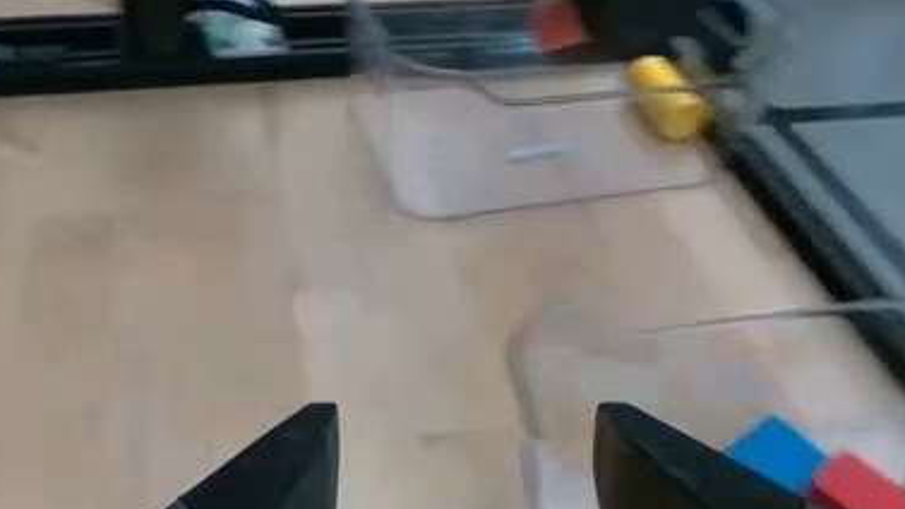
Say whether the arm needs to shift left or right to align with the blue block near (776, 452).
right
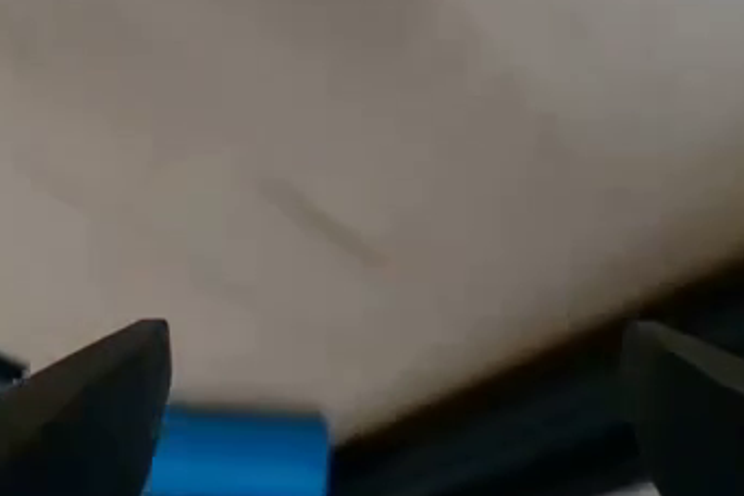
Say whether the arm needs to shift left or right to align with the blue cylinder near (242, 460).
left
